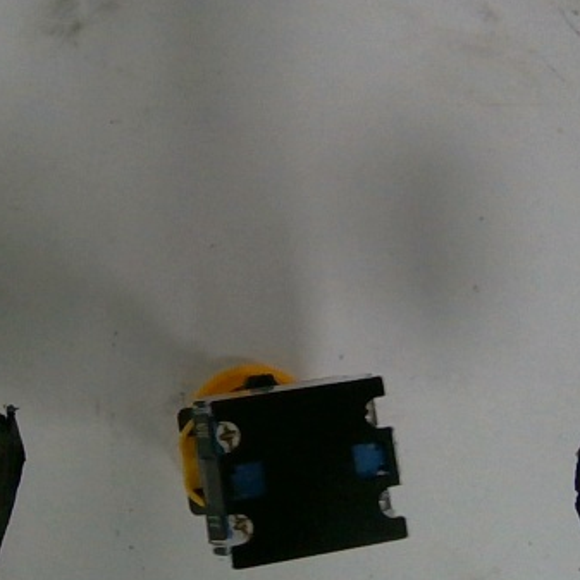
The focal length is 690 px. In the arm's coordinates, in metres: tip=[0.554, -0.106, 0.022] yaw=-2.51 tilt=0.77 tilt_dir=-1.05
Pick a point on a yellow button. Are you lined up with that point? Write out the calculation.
Yellow button: at (295, 470)
Spot straight below the gripper: (263, 422)
Gap right in the picture ~ 0.006 m
Gap up in the picture ~ -0.008 m
Picture right, in the arm's axes = (cos(yaw), sin(yaw)) = (cos(-2.51), sin(-2.51)) = (-0.807, -0.590)
Picture up, in the arm's axes = (-sin(yaw), cos(yaw)) = (0.590, -0.807)
Move = gap right * picture right + gap up * picture up = 0.006 * (-0.807, -0.590) + (-0.008) * (0.590, -0.807) = (-0.010, 0.003) m
Target = tip + move = (0.554, -0.106) + (-0.010, 0.003) = (0.544, -0.103) m
Length of the move = sqrt((-0.010)**2 + 0.003**2) = 0.010 m
Lined up (within 0.02 m)? 0.010 < 0.02, so yes
